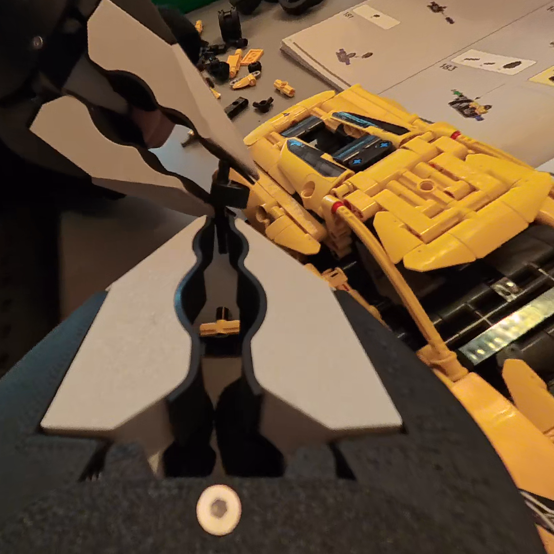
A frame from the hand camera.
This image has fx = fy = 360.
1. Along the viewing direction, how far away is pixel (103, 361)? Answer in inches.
2.8 inches or so.
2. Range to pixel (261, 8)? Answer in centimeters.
42.1 centimeters from the camera.
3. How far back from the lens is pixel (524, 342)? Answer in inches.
Close to 6.0 inches.
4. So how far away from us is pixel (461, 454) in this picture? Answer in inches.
That's 2.6 inches.
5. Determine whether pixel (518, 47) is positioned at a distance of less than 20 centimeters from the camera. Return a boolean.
False
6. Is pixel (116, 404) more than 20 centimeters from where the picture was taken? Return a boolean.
False
